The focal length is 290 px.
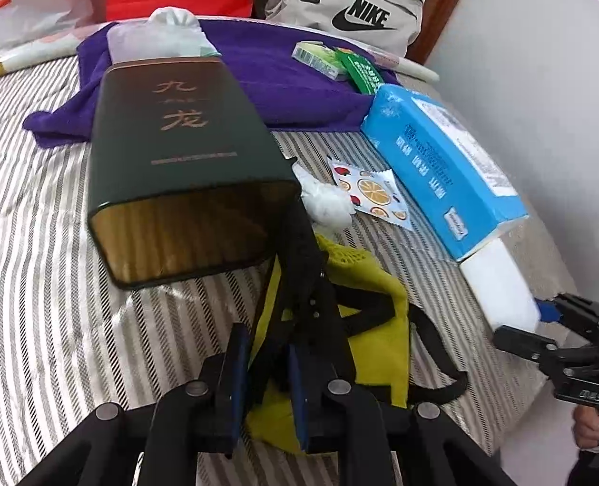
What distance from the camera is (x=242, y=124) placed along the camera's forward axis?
0.374 feet

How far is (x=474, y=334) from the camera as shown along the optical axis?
0.180m

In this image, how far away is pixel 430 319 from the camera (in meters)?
0.168

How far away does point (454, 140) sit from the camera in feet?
0.664

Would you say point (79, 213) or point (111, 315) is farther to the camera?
point (79, 213)

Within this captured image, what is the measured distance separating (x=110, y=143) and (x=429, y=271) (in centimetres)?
20.3

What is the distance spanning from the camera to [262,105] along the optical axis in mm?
199

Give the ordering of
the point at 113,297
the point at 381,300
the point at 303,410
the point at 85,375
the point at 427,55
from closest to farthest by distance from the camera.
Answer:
1. the point at 303,410
2. the point at 85,375
3. the point at 113,297
4. the point at 381,300
5. the point at 427,55

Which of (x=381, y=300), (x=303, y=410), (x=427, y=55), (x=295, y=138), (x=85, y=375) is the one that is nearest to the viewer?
(x=303, y=410)

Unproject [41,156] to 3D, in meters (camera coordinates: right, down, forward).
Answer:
(-0.183, -0.067, 0.142)

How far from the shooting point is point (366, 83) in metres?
0.296

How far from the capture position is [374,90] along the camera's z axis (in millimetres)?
303

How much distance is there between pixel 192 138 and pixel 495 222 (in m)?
0.188

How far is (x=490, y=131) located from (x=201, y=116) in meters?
0.709

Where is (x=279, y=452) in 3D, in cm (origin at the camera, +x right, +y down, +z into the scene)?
(-0.6, 9.2, 10.4)

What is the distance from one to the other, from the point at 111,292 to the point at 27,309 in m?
0.049

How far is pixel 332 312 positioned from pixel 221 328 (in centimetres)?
5.1

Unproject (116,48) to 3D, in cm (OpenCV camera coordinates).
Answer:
(-14.5, -16.8, 16.8)

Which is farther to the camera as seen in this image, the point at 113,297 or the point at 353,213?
the point at 353,213

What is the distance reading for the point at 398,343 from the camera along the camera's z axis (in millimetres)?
133

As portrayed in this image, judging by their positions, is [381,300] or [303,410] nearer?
[303,410]

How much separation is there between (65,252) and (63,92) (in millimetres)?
197

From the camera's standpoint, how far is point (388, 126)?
0.770 feet
